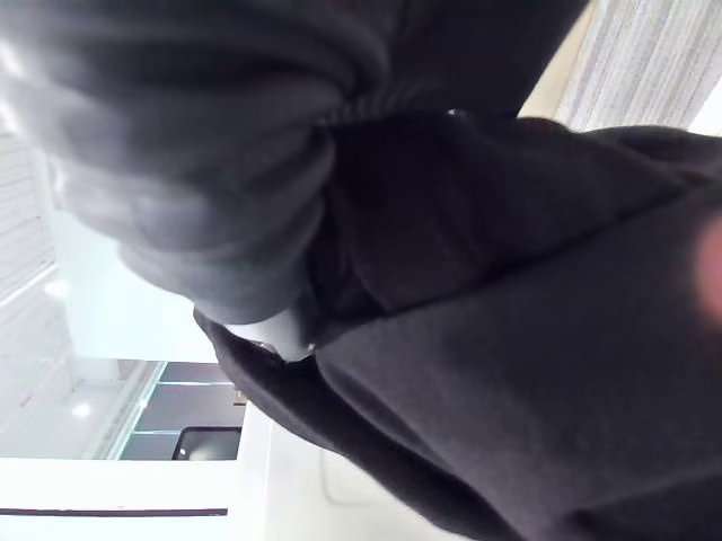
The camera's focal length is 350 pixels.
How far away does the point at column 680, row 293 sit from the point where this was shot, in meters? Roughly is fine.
0.08 meters
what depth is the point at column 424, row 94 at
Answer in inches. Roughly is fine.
4 inches
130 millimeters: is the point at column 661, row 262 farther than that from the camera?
No
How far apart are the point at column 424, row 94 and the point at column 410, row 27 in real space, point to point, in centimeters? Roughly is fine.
2 centimeters
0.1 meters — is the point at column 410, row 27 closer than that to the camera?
Yes
